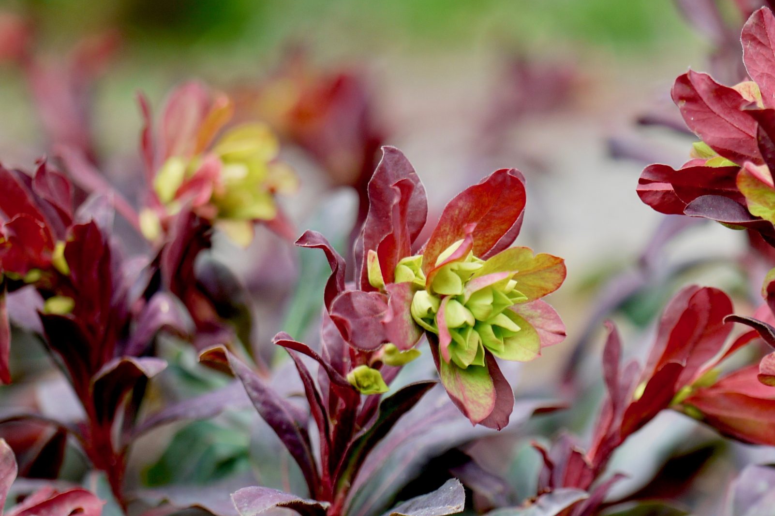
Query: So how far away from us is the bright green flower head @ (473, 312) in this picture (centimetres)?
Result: 27.7 centimetres
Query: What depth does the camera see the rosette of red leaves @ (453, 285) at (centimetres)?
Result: 27.7 centimetres
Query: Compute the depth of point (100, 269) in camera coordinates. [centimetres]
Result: 33.0 centimetres
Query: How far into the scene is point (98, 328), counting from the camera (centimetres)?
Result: 33.4 centimetres
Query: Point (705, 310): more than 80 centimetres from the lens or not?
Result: no
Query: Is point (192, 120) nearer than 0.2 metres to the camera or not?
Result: no
